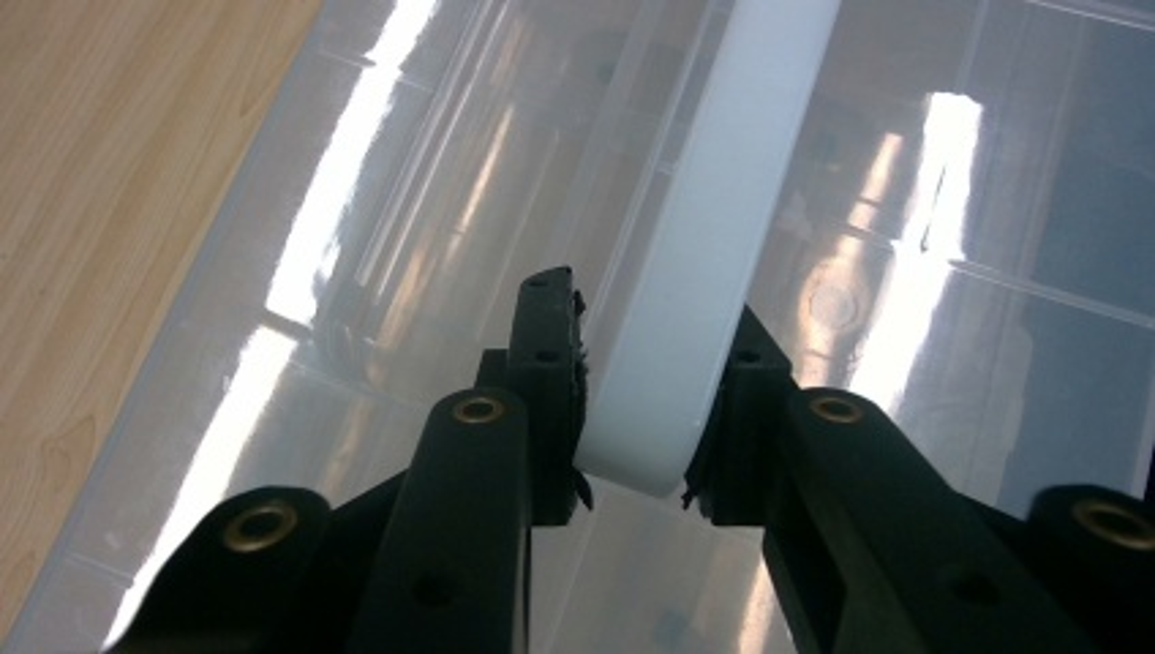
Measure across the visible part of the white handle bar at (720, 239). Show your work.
Real size ≈ 1.5 cm
Endpoints: (661, 220), (759, 252)
Apparent size = sqrt((759 - 661)^2 + (252 - 220)^2) = 103 px
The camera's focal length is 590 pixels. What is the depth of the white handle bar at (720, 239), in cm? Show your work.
Depth = focal length * real size / apparent size = 590 * 1.5 / 103 = 8.6 cm
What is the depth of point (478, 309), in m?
0.29
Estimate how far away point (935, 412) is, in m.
0.28
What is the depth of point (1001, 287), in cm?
29.2
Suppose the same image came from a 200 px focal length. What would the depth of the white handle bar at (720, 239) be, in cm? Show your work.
Depth = focal length * real size / apparent size = 200 * 1.5 / 103 = 2.9 cm
